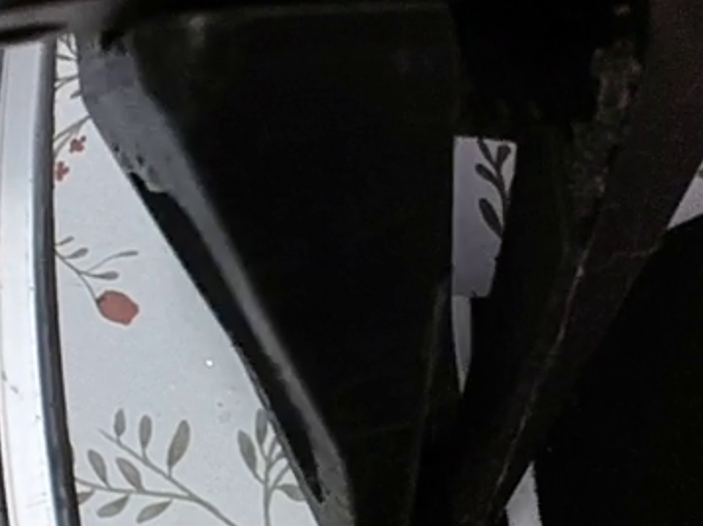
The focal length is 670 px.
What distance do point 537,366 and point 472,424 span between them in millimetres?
13

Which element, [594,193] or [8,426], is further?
[8,426]

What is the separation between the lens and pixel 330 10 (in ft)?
0.121

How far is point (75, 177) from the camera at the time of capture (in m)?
0.129

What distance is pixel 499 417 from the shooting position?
0.235 feet

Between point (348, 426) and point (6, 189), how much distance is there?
10.5cm

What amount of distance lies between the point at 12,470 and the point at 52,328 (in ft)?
0.091

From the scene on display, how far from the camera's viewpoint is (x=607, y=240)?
6.0 cm

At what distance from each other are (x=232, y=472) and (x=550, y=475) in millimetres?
53

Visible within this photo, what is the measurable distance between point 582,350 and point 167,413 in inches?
2.86

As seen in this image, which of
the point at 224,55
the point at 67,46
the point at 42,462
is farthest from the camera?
the point at 67,46

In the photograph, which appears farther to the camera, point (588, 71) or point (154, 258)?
point (154, 258)

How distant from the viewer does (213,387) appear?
0.113 metres

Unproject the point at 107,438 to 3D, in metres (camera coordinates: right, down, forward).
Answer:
(-0.043, 0.031, 0.110)

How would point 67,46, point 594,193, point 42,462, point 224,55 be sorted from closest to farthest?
point 224,55
point 594,193
point 42,462
point 67,46

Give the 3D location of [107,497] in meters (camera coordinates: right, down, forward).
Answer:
(-0.042, 0.041, 0.106)

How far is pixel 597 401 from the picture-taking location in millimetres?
106

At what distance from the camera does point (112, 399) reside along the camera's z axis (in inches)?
4.42

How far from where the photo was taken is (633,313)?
0.365ft

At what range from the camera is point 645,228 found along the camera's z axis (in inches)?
2.45

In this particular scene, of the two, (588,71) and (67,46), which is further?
(67,46)

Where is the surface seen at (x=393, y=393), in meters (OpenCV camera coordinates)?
(0.004, 0.011, 0.057)

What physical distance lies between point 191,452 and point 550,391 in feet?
0.213
